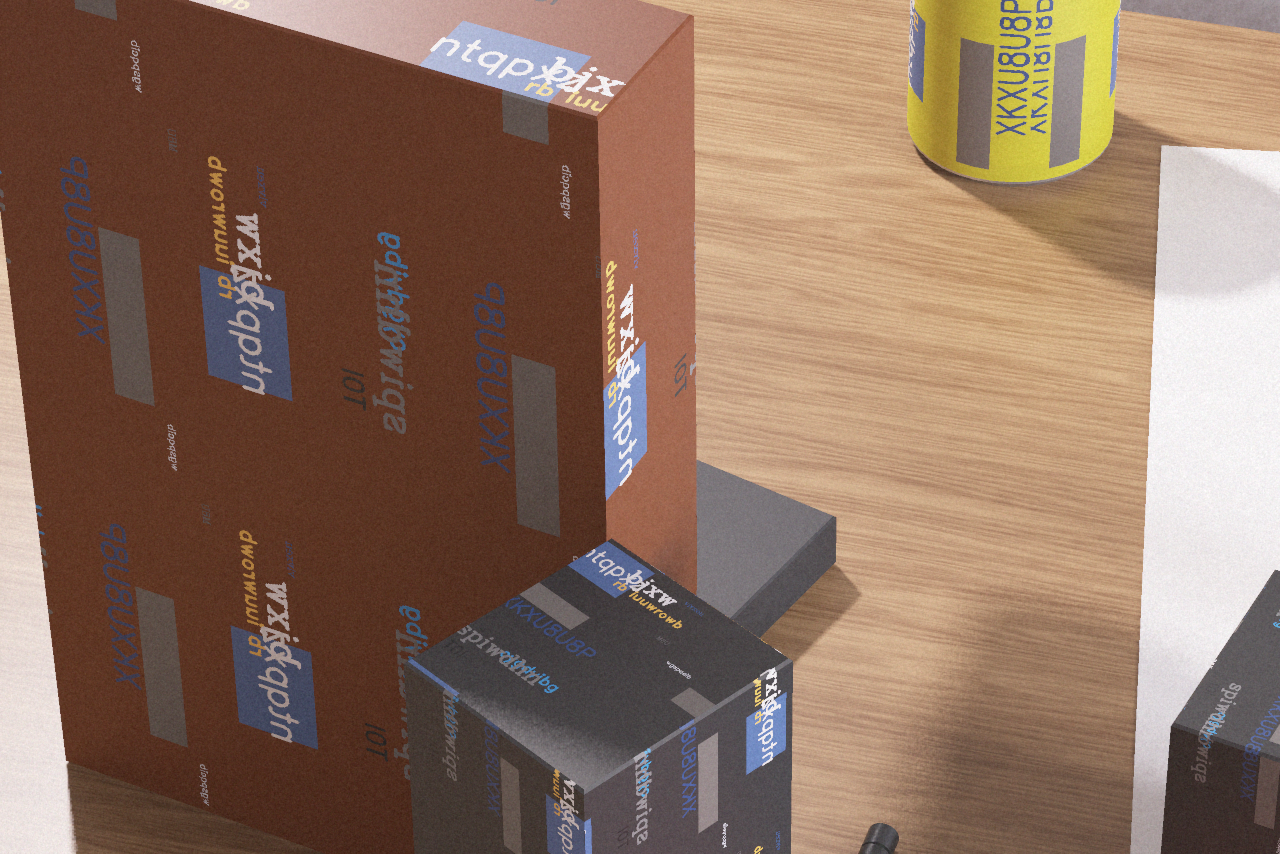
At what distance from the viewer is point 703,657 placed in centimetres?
115.7

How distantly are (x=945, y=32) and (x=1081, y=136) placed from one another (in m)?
0.07

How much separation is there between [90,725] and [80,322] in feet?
0.52

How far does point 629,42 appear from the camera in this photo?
1.19 m

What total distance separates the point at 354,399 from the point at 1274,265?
0.46m

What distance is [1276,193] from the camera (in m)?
1.65

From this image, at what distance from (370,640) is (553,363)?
136 mm

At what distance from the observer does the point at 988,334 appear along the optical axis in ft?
5.19

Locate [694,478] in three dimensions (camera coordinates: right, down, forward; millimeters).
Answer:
(15, 14, 1297)

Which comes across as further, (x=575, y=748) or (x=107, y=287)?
(x=107, y=287)

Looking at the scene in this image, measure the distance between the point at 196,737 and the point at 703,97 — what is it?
0.41 meters

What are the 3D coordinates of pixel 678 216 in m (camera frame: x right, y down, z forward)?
(0.010, -0.056, 1.232)

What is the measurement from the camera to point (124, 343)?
1297 millimetres

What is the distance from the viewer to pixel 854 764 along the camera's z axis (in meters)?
1.41

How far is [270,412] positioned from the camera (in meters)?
1.28

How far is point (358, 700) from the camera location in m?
1.34

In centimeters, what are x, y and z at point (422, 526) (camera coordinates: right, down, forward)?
(-6.0, 2.7, 128.2)

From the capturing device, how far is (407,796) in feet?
4.43

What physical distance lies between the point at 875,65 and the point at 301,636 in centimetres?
46.5

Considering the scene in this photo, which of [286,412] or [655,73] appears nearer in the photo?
[655,73]

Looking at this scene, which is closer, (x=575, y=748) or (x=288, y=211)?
(x=575, y=748)
